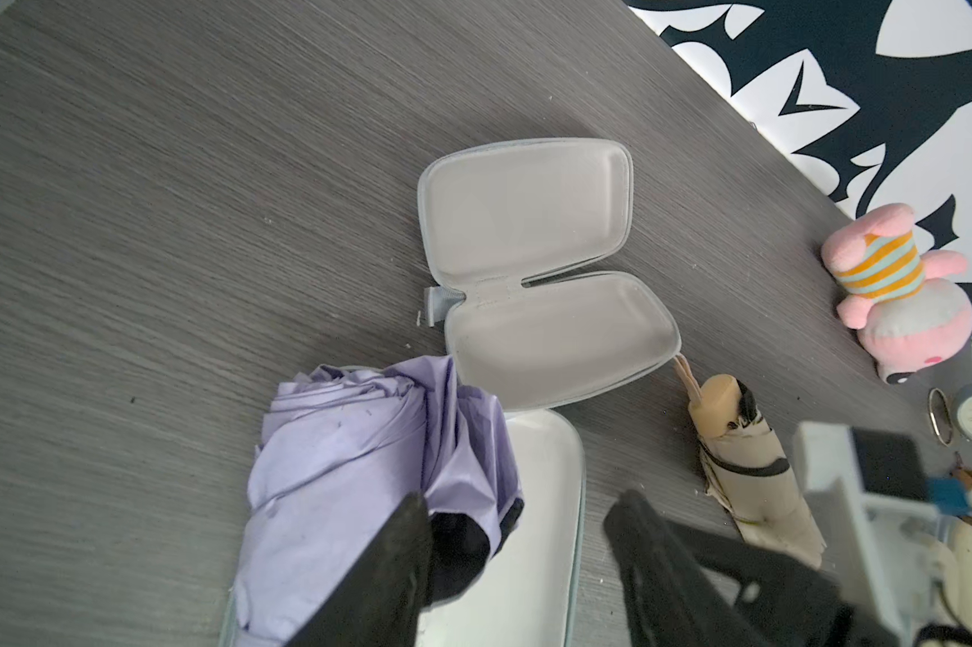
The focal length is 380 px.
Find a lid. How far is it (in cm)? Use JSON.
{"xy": [523, 206], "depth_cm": 26.9}
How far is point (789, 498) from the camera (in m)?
0.298
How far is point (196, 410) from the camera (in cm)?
19.2
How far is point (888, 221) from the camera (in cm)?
41.8
